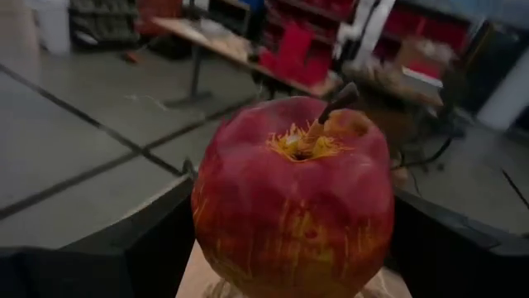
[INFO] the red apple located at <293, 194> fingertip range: 0.030 meters.
